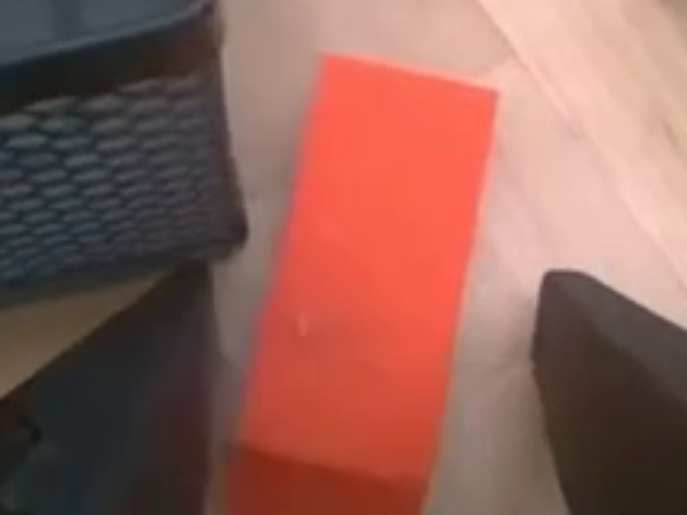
Query: So how far away from us is the orange-red eraser near (365, 305) in this picture?
Result: 9.7 cm
Query: Which of these two is further from the camera: the spot at (119, 449), the spot at (311, 254)?
Result: the spot at (311, 254)
Query: the depth at the spot at (151, 427)?
Result: 7.4 cm
Query: What is the direct line distance between the spot at (439, 228) and the orange-red eraser near (365, 305)?
Result: 1.0 cm
Query: Work out how far the spot at (391, 123) is from the camera's viewpoint.
Result: 10.3 cm
Query: How far back from the lens is the spot at (410, 27)?
Result: 11.1 cm
Query: For this image, determine the depth of the spot at (401, 398).
Result: 9.5 cm
Query: From where this photo was taken, how far away is the spot at (439, 228)?
Result: 9.9 cm
